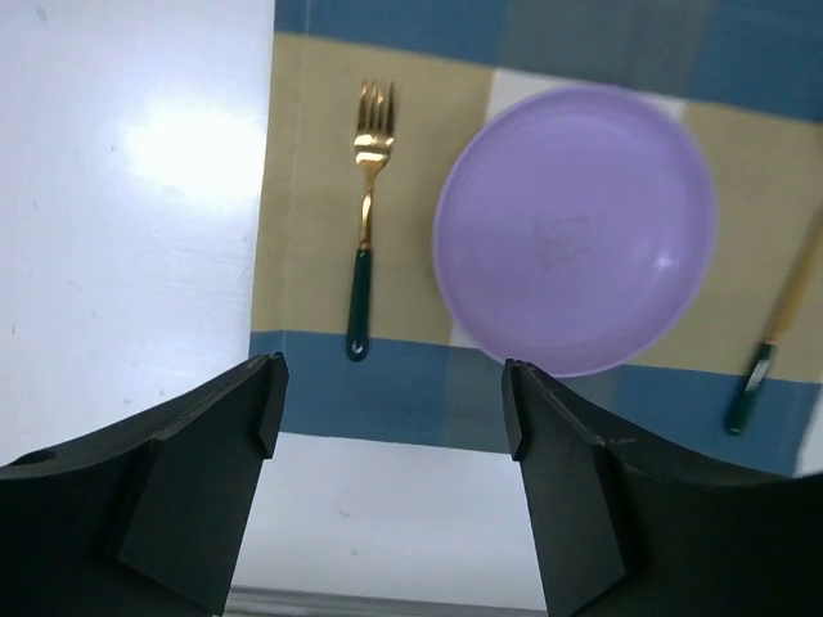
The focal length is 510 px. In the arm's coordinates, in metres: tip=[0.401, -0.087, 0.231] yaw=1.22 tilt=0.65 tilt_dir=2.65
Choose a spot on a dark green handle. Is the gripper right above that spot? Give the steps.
Dark green handle: at (361, 283)
Spot straight below the gripper: (373, 264)
Offset right in the image ≈ -0.008 m
Offset up in the image ≈ -0.014 m
Image right, in the arm's axes = (cos(yaw), sin(yaw)) = (cos(1.22), sin(1.22)) = (0.344, 0.939)
Image up, in the arm's axes = (-sin(yaw), cos(yaw)) = (-0.939, 0.344)
Move = offset right · image right + offset up · image up = -0.008 · (0.344, 0.939) + (-0.014) · (-0.939, 0.344) = (0.010, -0.012) m
Goal = tip + move = (0.401, -0.087) + (0.010, -0.012) = (0.411, -0.099) m
Distance to move = √(0.010² + (-0.012)²) = 0.016 m
Lined up (within 0.02 m)? 0.016 < 0.02, so yes
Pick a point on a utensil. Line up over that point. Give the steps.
Utensil: at (743, 404)
Spot straight below the gripper: (373, 264)
Offset right in the image ≈ 0.302 m
Offset up in the image ≈ -0.116 m
Image right, in the arm's axes = (cos(yaw), sin(yaw)) = (cos(1.22), sin(1.22)) = (0.344, 0.939)
Image up, in the arm's axes = (-sin(yaw), cos(yaw)) = (-0.939, 0.344)
Move = offset right · image right + offset up · image up = 0.302 · (0.344, 0.939) + (-0.116) · (-0.939, 0.344) = (0.213, 0.244) m
Goal = tip + move = (0.401, -0.087) + (0.213, 0.244) = (0.614, 0.157) m
Distance to move = √(0.213² + 0.244²) = 0.324 m
Lined up before moving (within 0.02 m)? 0.324 ≥ 0.02, so no
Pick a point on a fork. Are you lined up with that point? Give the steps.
Fork: at (376, 109)
Spot straight below the gripper: (373, 264)
Offset right in the image ≈ 0.003 m
Offset up in the image ≈ 0.103 m
Image right, in the arm's axes = (cos(yaw), sin(yaw)) = (cos(1.22), sin(1.22)) = (0.344, 0.939)
Image up, in the arm's axes = (-sin(yaw), cos(yaw)) = (-0.939, 0.344)
Move = offset right · image right + offset up · image up = 0.003 · (0.344, 0.939) + 0.103 · (-0.939, 0.344) = (-0.096, 0.038) m
Goal = tip + move = (0.401, -0.087) + (-0.096, 0.038) = (0.305, -0.049) m
Distance to move = √((-0.096)² + 0.038²) = 0.103 m
Lined up (within 0.02 m)? 0.103 ≥ 0.02, so no
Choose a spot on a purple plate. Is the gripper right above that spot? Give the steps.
Purple plate: at (575, 219)
Spot straight below the gripper: (373, 264)
Offset right in the image ≈ 0.144 m
Offset up in the image ≈ 0.032 m
Image right, in the arm's axes = (cos(yaw), sin(yaw)) = (cos(1.22), sin(1.22)) = (0.344, 0.939)
Image up, in the arm's axes = (-sin(yaw), cos(yaw)) = (-0.939, 0.344)
Move = offset right · image right + offset up · image up = 0.144 · (0.344, 0.939) + 0.032 · (-0.939, 0.344) = (0.019, 0.146) m
Goal = tip + move = (0.401, -0.087) + (0.019, 0.146) = (0.420, 0.059) m
Distance to move = √(0.019² + 0.146²) = 0.147 m
Lined up (within 0.02 m)? 0.147 ≥ 0.02, so no
